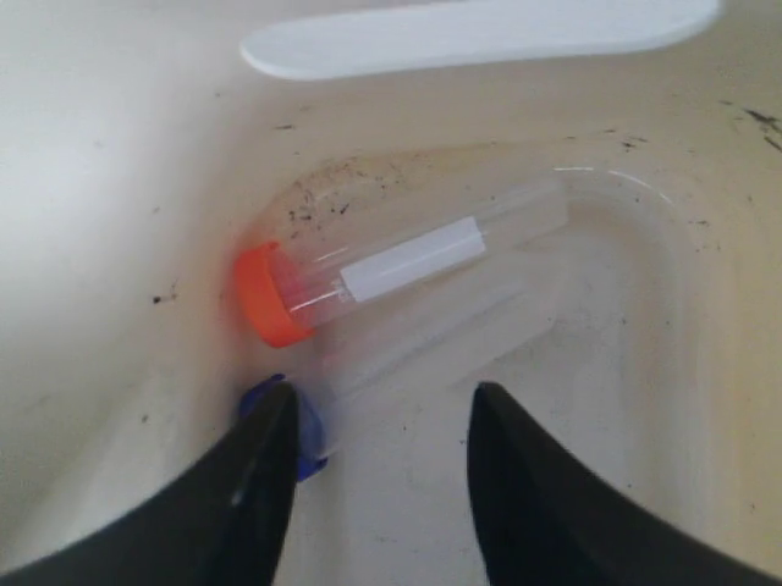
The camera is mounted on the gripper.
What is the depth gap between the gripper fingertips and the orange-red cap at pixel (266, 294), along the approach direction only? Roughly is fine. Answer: ~3 inches
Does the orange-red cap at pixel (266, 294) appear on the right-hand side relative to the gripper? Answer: No
